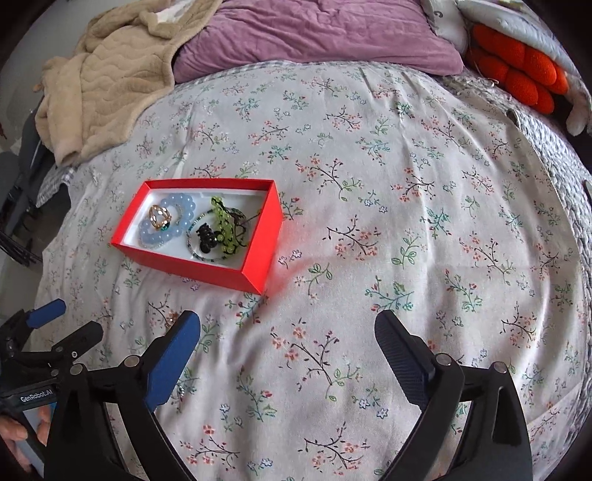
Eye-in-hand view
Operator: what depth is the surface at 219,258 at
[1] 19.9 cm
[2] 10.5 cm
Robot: 1
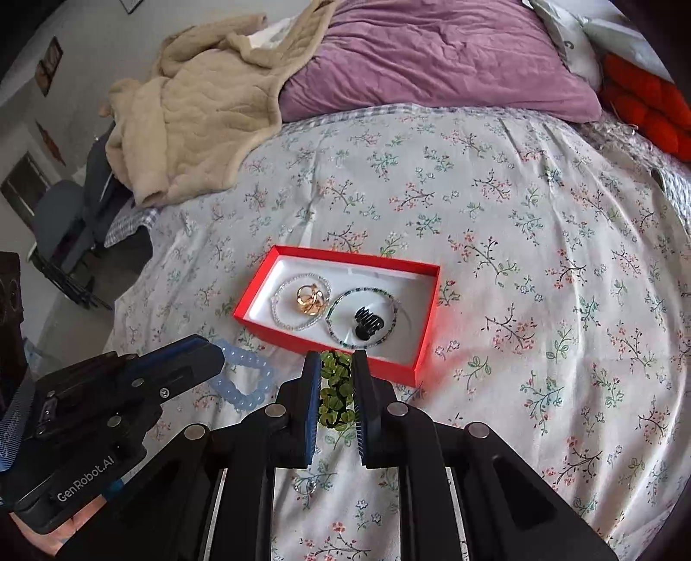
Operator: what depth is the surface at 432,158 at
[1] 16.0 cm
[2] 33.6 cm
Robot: 2
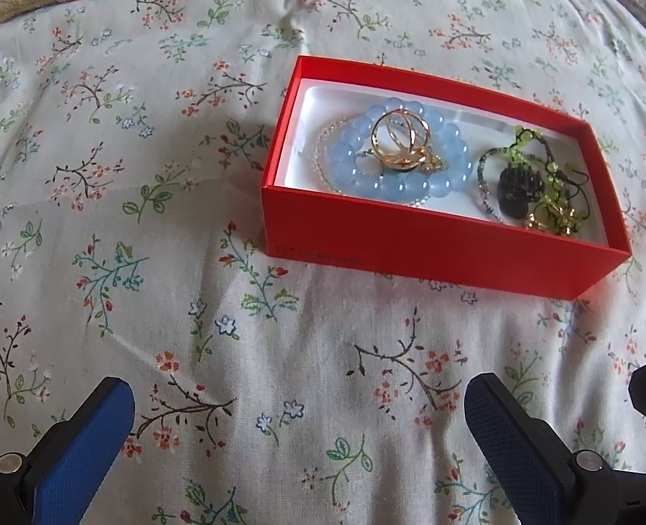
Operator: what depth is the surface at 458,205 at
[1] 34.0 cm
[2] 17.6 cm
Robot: 2
